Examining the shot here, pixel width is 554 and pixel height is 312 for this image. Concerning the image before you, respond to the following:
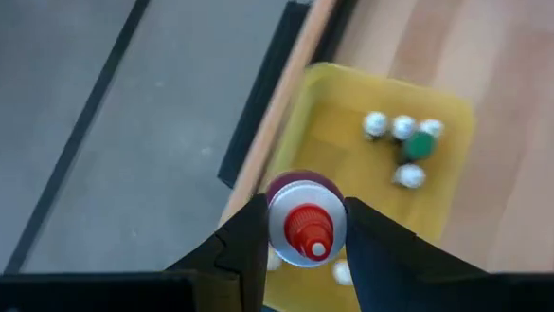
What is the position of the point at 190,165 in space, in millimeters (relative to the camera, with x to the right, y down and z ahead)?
(-346, 38, 1231)

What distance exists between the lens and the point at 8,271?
52.42 inches

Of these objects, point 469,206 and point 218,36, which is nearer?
point 469,206

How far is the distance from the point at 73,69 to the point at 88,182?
1.904 ft

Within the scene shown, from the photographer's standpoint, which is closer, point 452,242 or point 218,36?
point 452,242

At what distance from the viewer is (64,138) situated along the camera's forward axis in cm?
140.3

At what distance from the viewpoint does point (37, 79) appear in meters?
1.515

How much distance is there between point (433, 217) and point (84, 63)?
5.526 ft

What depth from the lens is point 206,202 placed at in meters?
1.189

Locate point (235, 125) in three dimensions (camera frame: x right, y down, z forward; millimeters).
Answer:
(-165, -120, 1221)

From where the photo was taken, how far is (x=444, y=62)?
289mm

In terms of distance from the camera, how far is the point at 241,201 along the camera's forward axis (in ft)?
0.994

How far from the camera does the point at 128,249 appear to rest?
122.2 centimetres

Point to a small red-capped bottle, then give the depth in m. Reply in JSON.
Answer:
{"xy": [303, 221], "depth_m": 0.091}

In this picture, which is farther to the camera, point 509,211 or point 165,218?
point 165,218

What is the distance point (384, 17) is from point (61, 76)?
1673 millimetres

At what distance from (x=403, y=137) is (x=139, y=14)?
1567mm

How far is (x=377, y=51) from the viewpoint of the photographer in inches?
11.97
